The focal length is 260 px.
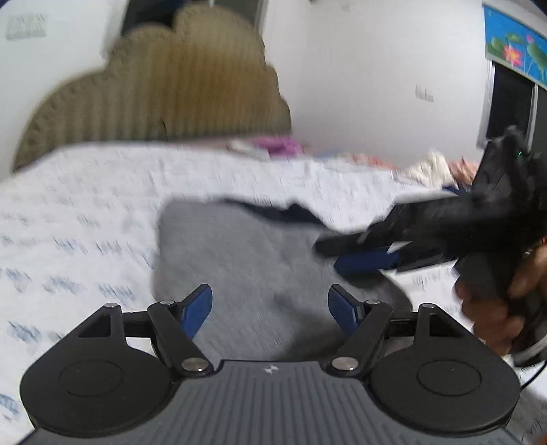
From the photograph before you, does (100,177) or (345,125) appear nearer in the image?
(100,177)

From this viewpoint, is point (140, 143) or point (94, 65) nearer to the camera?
point (94, 65)

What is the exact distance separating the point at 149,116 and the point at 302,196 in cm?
85.2

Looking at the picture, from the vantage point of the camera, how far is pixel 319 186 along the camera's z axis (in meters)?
0.607

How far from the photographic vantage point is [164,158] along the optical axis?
2.024 feet

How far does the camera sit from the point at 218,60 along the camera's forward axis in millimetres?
1153

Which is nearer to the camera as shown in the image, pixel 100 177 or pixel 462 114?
pixel 100 177

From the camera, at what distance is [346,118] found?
1978 mm

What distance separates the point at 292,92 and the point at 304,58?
371 mm

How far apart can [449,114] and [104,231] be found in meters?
2.371

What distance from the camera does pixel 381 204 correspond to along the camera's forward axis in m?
0.569

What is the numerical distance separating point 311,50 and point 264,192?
2.050 m

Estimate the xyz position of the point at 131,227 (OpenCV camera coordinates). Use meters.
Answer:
(-0.176, 0.001, 0.294)

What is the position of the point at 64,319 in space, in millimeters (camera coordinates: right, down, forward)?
(-165, 75, 147)

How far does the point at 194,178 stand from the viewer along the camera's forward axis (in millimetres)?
516

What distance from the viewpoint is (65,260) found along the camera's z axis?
0.206 metres

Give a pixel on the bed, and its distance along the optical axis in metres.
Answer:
(85,212), 0.302 metres

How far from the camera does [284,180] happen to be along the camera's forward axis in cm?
60.1
